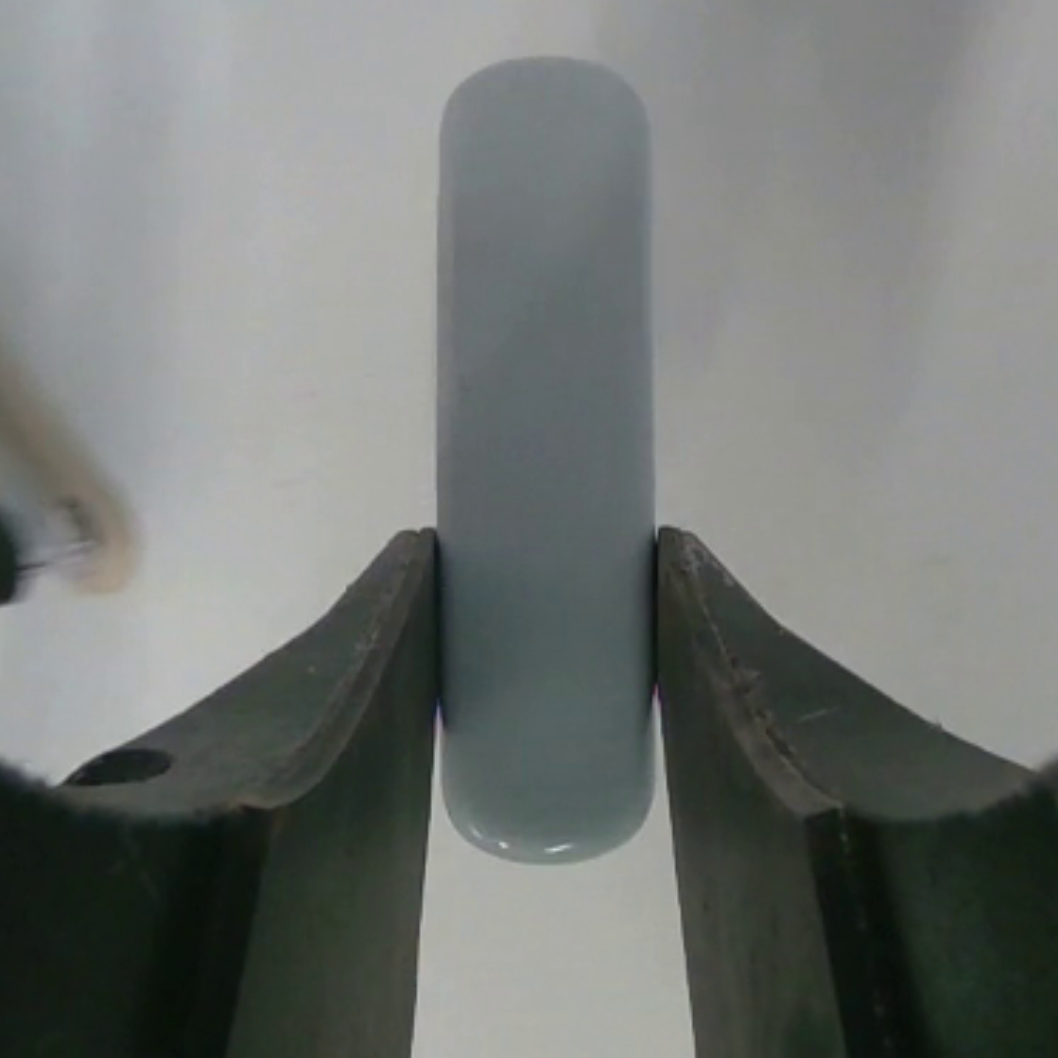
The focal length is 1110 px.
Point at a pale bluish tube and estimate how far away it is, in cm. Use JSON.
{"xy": [548, 146], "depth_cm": 14.0}
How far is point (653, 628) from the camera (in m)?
0.141
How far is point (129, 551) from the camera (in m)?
0.376
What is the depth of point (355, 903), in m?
0.085
